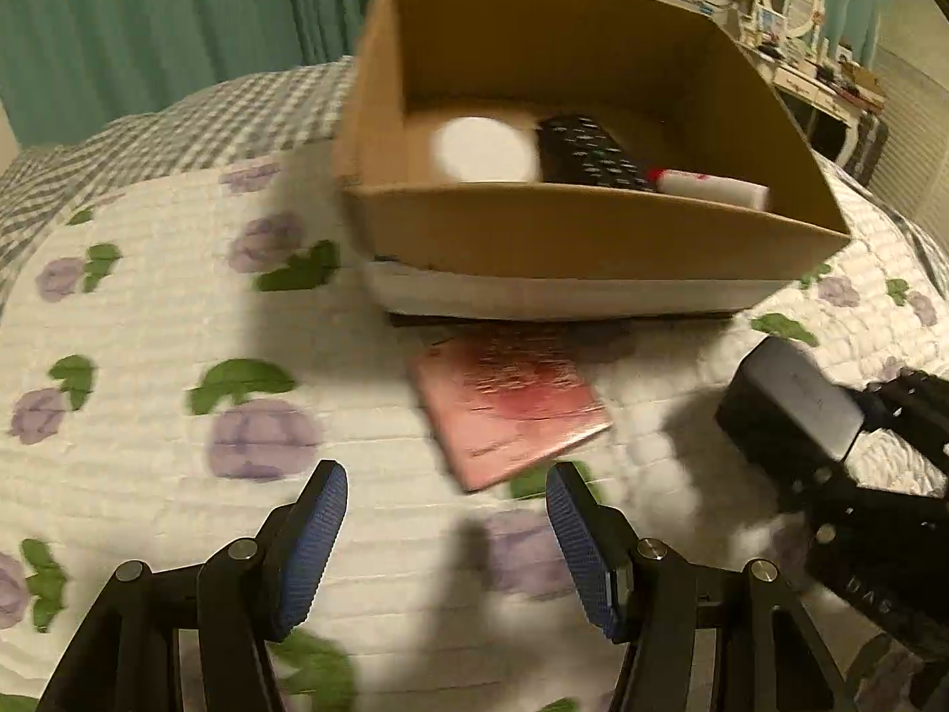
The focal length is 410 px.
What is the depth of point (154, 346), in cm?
17.5
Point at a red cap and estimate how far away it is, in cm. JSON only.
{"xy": [656, 176], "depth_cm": 20.1}
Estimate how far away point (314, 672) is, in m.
0.110
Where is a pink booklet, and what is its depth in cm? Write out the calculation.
Location: (506, 402)
Opposite edges: (474, 333), (539, 462)
Apparent size = sqrt((539 - 474)^2 + (462 - 333)^2) = 144 px
Actual size: about 6.4 cm
Distance = focal length * actual size / apparent size = 410 * 6.4 / 144 = 18.2 cm
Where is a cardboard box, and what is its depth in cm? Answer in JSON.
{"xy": [593, 235], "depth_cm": 12.1}
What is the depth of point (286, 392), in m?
0.170
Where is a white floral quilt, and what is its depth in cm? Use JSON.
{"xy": [125, 389], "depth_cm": 16.0}
